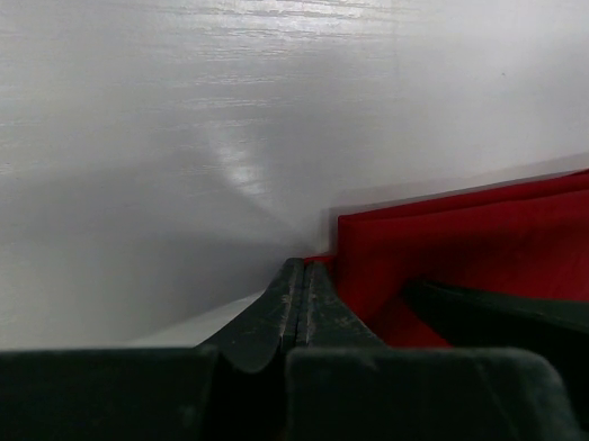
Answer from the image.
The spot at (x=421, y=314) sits 6 in from the camera.
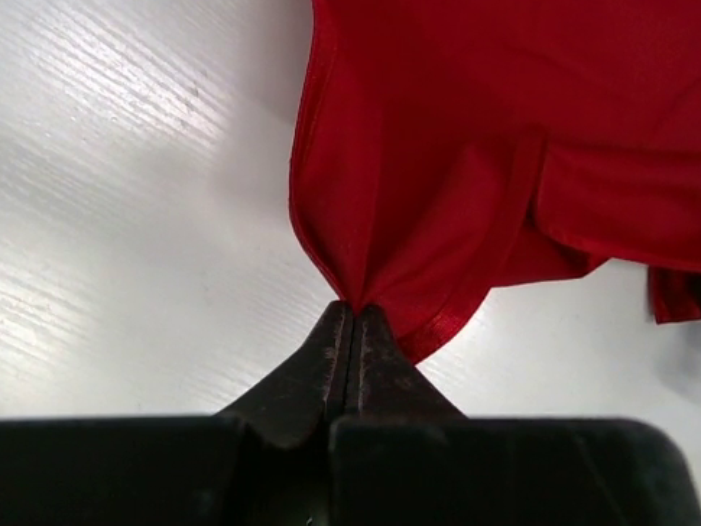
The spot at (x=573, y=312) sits 13 in from the camera.
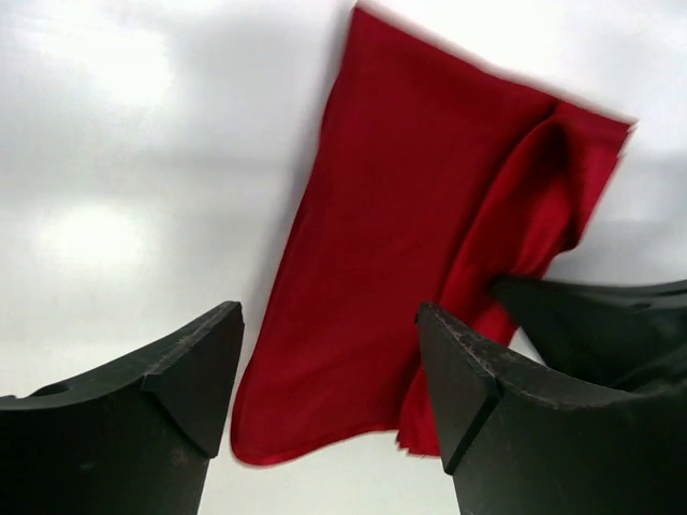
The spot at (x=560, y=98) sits 9 in from the camera.
